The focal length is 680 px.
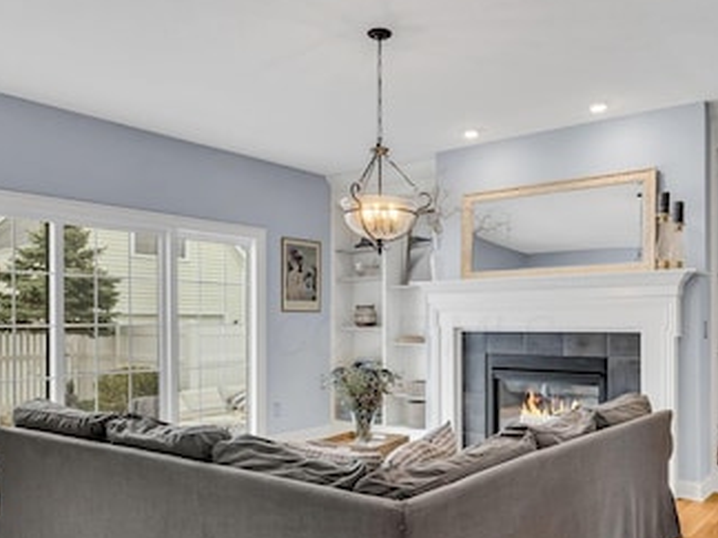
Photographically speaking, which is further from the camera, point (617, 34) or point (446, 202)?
point (446, 202)

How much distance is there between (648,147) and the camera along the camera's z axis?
189 inches

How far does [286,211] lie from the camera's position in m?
6.65

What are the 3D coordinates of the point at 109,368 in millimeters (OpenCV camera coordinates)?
(-1848, 764, 5214)

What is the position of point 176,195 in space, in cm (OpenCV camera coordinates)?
(-146, -57, 576)

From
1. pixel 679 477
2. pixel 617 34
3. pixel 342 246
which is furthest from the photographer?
pixel 342 246

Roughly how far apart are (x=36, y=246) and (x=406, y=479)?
3.88 meters

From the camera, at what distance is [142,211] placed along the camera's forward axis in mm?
5486

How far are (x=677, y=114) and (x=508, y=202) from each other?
4.54ft

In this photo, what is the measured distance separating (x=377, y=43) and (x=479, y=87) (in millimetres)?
910

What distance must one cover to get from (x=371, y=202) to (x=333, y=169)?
3.09 m

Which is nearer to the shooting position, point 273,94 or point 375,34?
point 375,34

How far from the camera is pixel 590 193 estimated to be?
5.01 meters

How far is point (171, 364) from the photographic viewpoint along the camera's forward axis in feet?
18.3

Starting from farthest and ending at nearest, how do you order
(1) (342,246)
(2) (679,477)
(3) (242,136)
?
(1) (342,246), (3) (242,136), (2) (679,477)

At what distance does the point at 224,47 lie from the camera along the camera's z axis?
12.8 ft

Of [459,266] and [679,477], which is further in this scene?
[459,266]

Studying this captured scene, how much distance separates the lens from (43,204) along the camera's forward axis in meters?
4.91

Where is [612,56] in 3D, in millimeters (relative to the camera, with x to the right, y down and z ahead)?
(1442, -1189, 3869)

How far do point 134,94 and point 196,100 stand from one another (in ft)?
1.27

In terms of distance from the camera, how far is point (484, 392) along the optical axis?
555cm

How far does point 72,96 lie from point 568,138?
3.51 m

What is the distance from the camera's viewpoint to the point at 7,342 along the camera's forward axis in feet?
15.4
